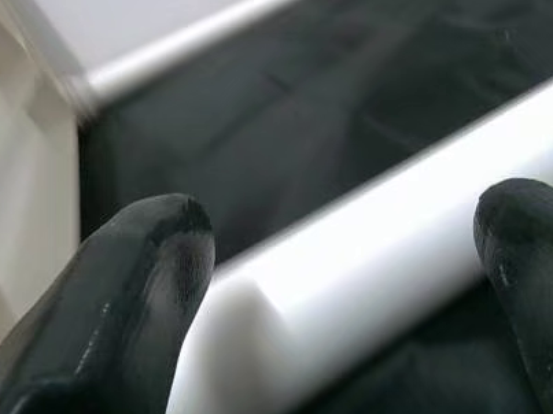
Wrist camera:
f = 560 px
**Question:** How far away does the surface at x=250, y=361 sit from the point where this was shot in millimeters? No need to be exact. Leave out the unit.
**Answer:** 141

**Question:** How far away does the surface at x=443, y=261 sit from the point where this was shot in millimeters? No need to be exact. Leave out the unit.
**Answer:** 150

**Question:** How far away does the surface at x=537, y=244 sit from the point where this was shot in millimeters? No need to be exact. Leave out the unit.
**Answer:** 79

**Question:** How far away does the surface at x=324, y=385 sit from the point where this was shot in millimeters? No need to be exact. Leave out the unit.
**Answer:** 149

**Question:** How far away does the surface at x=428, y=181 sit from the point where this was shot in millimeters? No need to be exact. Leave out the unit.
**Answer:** 156

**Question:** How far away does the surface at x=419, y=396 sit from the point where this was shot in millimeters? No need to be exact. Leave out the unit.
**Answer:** 133

